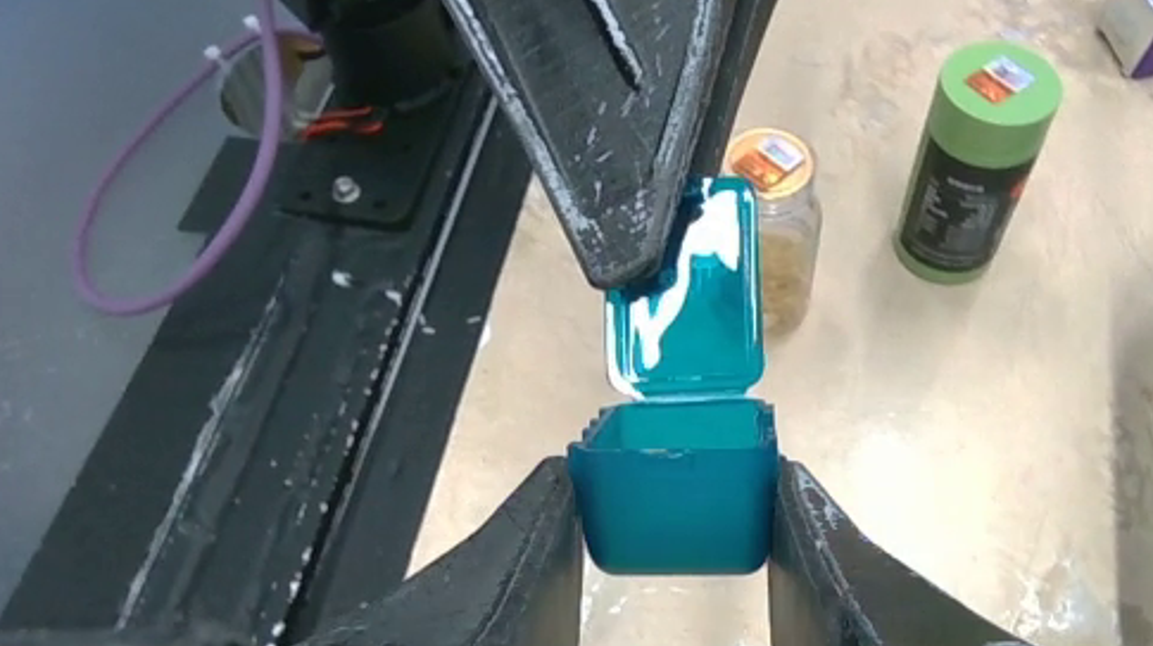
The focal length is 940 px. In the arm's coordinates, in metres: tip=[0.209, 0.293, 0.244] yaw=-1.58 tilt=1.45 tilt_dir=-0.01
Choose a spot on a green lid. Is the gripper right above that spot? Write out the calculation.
Green lid: at (997, 93)
Spot straight below the gripper: (677, 480)
Offset right in the image ≈ 0.126 m
Offset up in the image ≈ 0.228 m
Image right, in the arm's axes = (cos(yaw), sin(yaw)) = (cos(-1.58), sin(-1.58)) = (-0.009, -1.000)
Image up, in the arm's axes = (-sin(yaw), cos(yaw)) = (1.000, -0.009)
Move = offset right · image right + offset up · image up = 0.126 · (-0.009, -1.000) + 0.228 · (1.000, -0.009) = (0.227, -0.128) m
Target = tip + move = (0.209, 0.293) + (0.227, -0.128) = (0.436, 0.165) m
Length of the move = √(0.227² + (-0.128)²) = 0.261 m
Lined up (within 0.02 m)? 0.261 ≥ 0.02, so no
